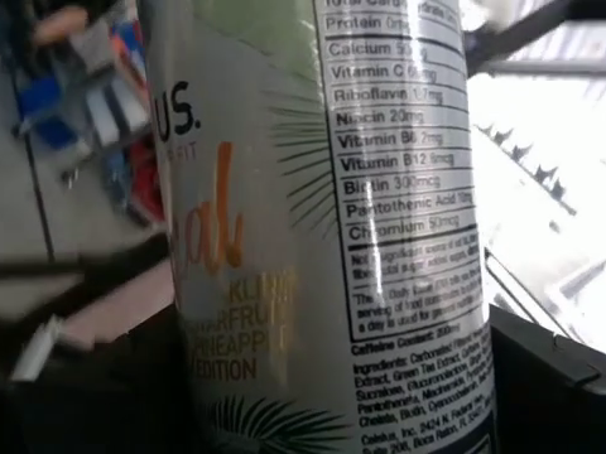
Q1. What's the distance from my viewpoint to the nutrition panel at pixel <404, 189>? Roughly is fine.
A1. approximately 3 inches

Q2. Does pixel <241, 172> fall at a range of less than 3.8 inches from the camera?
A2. yes

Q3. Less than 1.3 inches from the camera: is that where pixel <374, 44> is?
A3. no

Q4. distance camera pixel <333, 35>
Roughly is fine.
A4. approximately 3 inches

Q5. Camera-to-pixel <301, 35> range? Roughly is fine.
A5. approximately 3 inches

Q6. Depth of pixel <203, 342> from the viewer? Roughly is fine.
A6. approximately 3 inches

